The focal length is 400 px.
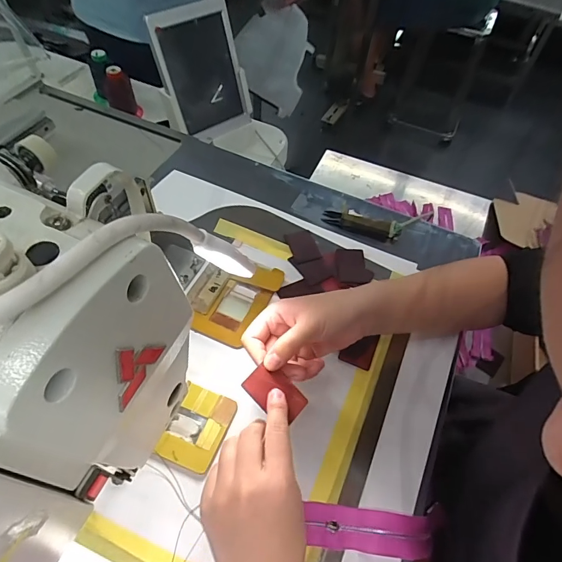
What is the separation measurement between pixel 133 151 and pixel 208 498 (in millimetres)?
536

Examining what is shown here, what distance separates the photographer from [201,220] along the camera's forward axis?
0.531 metres

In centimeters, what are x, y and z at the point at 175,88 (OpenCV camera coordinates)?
(-18.5, -34.1, 71.7)

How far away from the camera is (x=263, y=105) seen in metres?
1.388

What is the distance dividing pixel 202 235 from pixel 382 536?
28.8 centimetres

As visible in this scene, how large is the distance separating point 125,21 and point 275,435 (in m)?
1.113

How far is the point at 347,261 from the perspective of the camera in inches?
19.72

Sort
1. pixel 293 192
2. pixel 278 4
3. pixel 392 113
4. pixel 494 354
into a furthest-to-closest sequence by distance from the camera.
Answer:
pixel 392 113
pixel 278 4
pixel 494 354
pixel 293 192

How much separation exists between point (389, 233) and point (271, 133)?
1.394 ft

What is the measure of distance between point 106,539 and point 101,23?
3.873 feet

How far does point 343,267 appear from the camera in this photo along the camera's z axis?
1.622ft

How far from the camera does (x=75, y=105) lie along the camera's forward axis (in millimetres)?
693

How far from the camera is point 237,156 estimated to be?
0.613 m

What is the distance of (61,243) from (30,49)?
98.7 cm

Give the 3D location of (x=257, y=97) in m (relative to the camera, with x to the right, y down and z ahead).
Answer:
(-0.078, -0.609, 1.341)

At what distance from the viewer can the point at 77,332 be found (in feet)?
0.527

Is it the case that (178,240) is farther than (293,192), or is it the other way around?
(293,192)

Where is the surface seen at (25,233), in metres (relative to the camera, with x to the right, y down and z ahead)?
(-0.108, -0.020, 0.173)

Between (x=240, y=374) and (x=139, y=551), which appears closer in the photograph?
(x=139, y=551)

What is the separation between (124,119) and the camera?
2.213 feet

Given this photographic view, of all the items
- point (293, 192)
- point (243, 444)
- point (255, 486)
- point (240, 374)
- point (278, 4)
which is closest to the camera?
point (255, 486)

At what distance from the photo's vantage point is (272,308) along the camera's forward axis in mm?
364

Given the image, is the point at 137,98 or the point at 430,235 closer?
the point at 430,235
